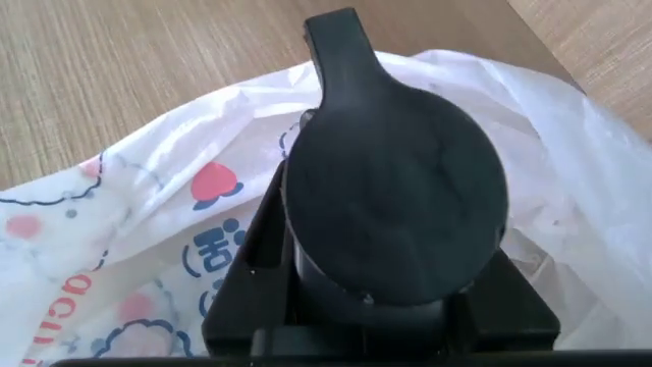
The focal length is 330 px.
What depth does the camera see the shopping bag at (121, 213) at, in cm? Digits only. 17
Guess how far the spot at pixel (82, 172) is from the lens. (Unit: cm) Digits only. 17
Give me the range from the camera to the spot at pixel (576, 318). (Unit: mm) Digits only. 205
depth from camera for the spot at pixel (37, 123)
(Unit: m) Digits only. 0.19
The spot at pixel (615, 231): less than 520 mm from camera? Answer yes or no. Yes.
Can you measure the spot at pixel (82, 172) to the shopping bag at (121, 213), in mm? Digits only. 28
